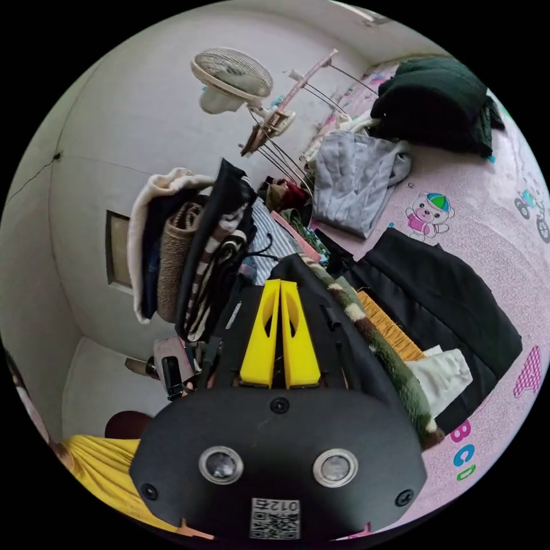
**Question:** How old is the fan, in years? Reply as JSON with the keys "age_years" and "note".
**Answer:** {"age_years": null, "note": "The fan's age can't be told from the photo."}

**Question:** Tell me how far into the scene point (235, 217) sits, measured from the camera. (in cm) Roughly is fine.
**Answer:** It's about 28 cm away.

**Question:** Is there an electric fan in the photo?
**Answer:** Yes, there is.

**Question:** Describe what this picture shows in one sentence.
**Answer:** A fisheye view over a gripper with yellow jaws shows piles of clothes on a pink patterned bed cover, with a fan near a pale wall.

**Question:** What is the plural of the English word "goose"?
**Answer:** The plural of "goose" is "geese".

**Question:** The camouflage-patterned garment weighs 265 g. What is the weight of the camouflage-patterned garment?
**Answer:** 265 g

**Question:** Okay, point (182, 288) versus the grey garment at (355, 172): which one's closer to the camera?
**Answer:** That's point (182, 288).

